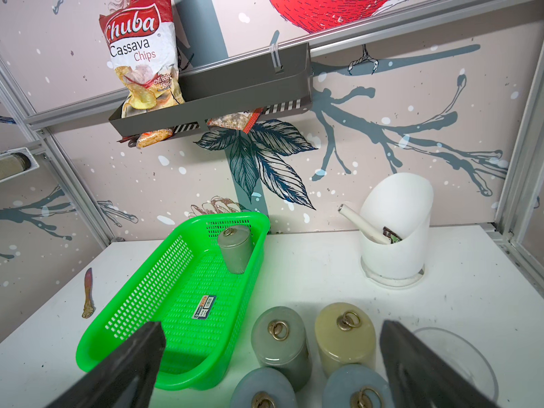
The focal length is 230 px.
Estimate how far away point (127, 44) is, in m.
0.436
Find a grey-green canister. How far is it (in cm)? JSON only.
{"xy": [278, 337], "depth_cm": 31.0}
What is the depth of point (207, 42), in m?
0.512
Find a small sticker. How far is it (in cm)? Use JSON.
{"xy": [201, 312], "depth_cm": 48.6}
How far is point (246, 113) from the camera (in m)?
0.397
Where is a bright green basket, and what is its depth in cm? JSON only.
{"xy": [183, 272], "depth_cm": 58.8}
